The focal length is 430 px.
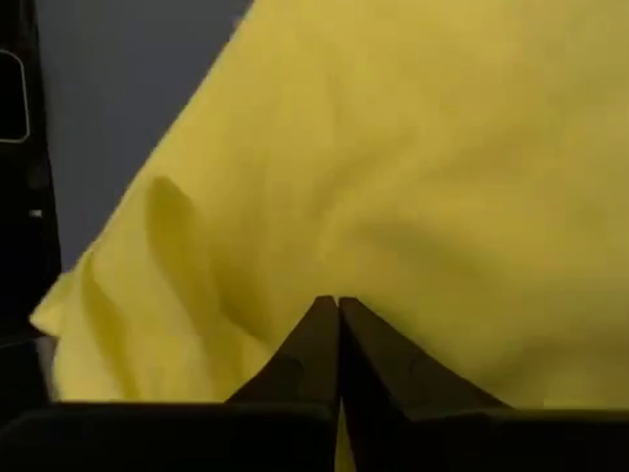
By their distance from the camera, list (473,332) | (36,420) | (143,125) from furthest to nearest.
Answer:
(143,125) > (473,332) > (36,420)

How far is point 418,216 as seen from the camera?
10.0cm

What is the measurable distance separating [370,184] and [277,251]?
1.41 inches

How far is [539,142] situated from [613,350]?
4.3 cm

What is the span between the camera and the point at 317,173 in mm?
116

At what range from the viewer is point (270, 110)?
0.124m

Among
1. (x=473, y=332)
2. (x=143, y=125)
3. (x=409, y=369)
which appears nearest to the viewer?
(x=409, y=369)

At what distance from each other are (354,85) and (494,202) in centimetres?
4.6

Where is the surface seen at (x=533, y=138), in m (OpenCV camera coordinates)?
(0.045, -0.020, 0.089)

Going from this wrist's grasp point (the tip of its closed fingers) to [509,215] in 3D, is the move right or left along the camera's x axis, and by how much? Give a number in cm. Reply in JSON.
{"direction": "right", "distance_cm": 3.6}

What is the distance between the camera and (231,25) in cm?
13.5

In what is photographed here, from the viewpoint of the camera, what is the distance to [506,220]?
0.091 meters

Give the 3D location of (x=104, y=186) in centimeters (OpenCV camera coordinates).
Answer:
(-9.4, -2.2, 18.4)

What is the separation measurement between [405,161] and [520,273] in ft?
0.115

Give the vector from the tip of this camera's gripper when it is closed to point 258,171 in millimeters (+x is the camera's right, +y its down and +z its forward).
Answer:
(-22, -39, 18)

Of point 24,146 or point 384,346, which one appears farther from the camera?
point 24,146

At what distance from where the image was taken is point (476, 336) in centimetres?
9.5

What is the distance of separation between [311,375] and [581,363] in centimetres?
5.9

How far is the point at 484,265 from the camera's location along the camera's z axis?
3.68 inches

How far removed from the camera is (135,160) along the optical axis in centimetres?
16.9

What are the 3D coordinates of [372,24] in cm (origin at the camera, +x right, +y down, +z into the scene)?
(1.4, -5.2, 10.6)

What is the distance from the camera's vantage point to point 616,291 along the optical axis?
82mm

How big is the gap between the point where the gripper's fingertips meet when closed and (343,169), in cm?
3.6

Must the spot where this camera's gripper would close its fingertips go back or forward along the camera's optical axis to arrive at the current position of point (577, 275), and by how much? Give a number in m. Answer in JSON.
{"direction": "back", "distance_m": 0.024}

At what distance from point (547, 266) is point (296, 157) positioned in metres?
0.067

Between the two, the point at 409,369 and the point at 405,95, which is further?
the point at 405,95
